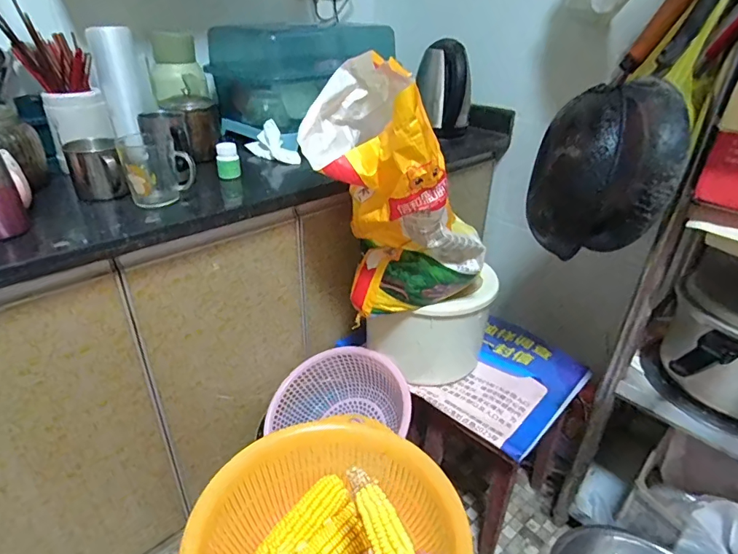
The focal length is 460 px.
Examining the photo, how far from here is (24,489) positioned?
2.449 feet

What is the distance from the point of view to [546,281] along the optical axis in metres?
1.421

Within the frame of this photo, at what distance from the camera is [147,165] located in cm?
77.5

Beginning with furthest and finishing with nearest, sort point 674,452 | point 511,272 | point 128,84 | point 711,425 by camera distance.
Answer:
1. point 511,272
2. point 674,452
3. point 128,84
4. point 711,425

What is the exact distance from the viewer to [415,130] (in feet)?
2.064

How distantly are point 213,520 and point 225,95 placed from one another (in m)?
0.973

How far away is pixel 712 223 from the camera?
0.679 metres

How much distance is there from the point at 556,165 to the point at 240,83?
0.795 meters

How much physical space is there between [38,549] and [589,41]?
57.32 inches

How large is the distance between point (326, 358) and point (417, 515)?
0.505 m

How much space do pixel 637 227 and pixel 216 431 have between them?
0.905 metres

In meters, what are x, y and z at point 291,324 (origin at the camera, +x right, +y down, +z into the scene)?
(-0.175, 0.105, 1.021)

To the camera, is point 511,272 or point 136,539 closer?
point 136,539

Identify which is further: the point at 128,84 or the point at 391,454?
the point at 128,84

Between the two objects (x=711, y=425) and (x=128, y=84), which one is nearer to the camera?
(x=711, y=425)

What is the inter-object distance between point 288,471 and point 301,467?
0.061 ft

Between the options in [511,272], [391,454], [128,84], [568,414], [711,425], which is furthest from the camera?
[511,272]

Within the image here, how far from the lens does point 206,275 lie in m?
0.829

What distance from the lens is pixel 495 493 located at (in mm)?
955

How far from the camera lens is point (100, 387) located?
2.516 feet

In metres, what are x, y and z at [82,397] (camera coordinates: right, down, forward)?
(-0.477, 0.201, 0.756)

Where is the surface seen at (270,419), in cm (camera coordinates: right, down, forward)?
(-21.7, 31.3, 100.3)

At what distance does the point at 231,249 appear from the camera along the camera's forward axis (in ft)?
2.788
